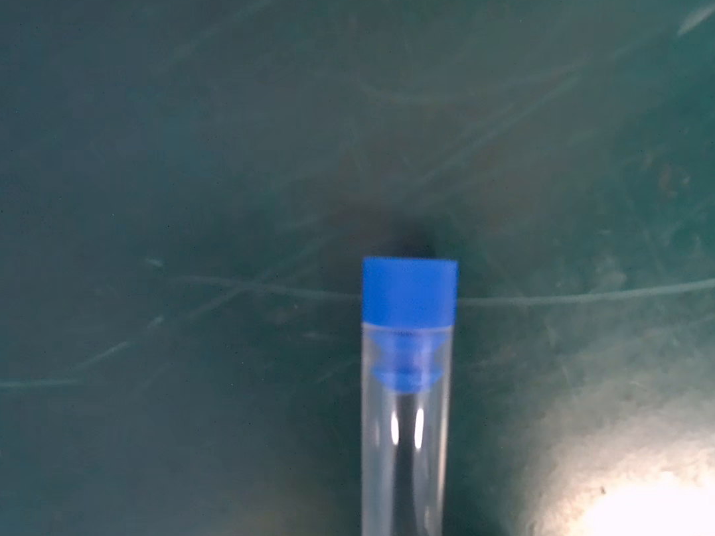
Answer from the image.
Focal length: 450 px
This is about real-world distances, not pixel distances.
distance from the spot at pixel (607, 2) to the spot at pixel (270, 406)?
0.085 m
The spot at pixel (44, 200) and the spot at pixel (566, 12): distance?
0.092 m
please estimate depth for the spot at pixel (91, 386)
0.093 m
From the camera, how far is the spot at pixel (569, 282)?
0.073 m
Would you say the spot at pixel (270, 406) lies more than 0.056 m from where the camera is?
yes
